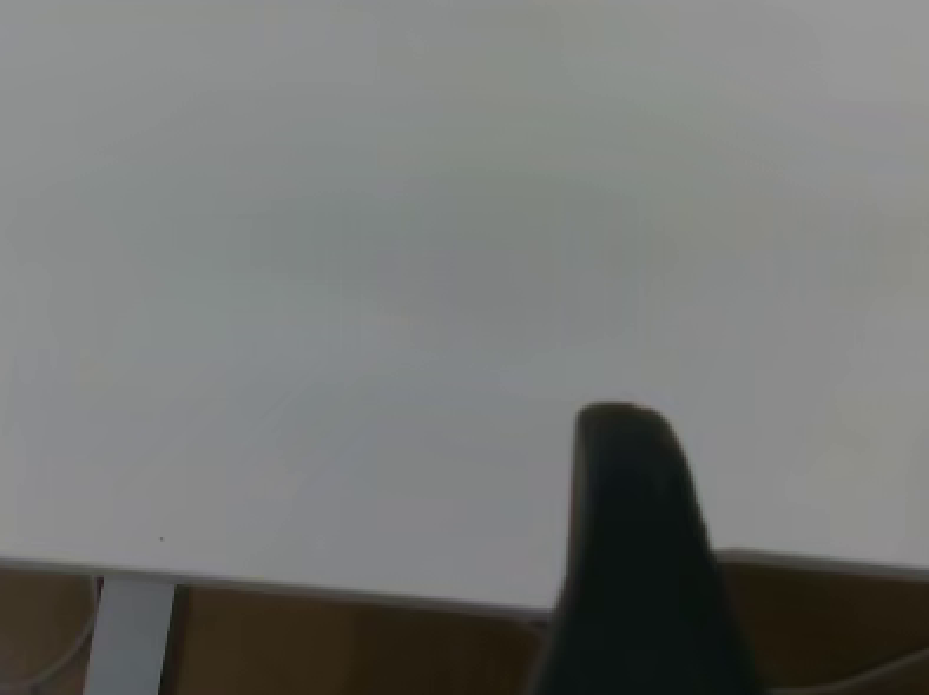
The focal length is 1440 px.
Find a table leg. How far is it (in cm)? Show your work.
Location: (130, 658)
Edge pixels: (93, 643), (162, 655)
Apparent span = √((162 − 93)² + (655 − 643)²) = 70 px
True span ≈ 7.2 cm
Depth = focal length × true span ÷ apparent span = 1440 × 7.2 ÷ 70 = 148.1 cm
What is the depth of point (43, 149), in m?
0.523
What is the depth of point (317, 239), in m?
0.507
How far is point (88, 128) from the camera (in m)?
0.526
